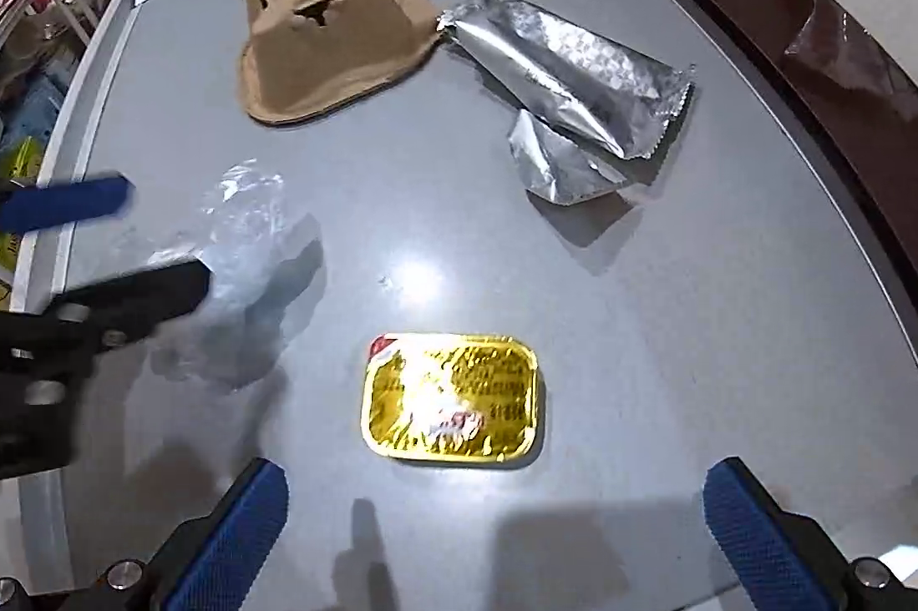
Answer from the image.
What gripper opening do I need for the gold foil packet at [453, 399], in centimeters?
Approximately 5.1cm
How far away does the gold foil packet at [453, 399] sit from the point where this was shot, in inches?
Approximately 5.5in
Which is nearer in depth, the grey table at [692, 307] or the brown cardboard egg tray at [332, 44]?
The grey table
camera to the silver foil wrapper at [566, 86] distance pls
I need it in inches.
Approximately 6.9in
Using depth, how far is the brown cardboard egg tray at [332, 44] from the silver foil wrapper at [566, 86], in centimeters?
Approximately 10.7cm
